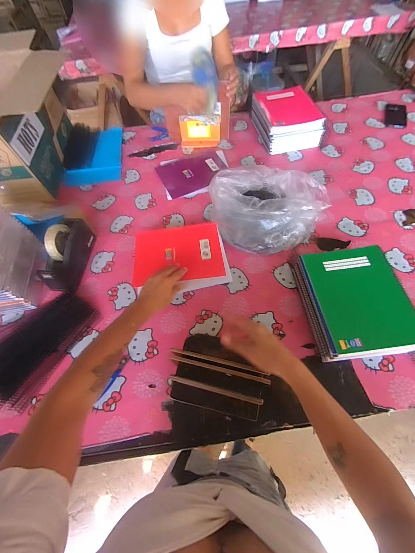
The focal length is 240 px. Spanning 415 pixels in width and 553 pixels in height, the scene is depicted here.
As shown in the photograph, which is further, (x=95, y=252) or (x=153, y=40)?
(x=153, y=40)

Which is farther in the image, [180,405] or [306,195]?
[306,195]

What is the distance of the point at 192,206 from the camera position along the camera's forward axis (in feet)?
2.708

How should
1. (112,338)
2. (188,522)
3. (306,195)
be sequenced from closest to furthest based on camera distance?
(188,522), (112,338), (306,195)

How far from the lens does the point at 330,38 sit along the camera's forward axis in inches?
68.37

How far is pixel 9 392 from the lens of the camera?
0.568 meters

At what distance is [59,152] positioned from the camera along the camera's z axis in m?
0.953

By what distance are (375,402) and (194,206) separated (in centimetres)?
73.0

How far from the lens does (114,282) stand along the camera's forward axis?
70.2 cm

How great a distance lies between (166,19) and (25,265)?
991 millimetres

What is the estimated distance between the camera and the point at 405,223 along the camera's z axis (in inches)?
28.87

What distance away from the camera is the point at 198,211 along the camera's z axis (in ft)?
2.667

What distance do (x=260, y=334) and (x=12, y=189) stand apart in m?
0.969

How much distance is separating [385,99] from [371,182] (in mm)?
586

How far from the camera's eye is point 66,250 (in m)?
0.676

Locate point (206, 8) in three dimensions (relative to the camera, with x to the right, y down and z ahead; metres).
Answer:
(-0.005, -1.024, 0.900)

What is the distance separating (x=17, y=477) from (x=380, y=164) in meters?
1.209

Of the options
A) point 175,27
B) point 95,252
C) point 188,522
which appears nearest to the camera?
point 188,522

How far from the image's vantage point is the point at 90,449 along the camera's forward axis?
19.48 inches

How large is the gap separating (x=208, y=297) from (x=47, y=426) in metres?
0.432

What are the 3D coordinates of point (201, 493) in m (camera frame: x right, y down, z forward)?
(-0.007, 0.255, 0.276)

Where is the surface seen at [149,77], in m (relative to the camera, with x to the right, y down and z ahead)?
(-0.252, -0.861, 1.020)
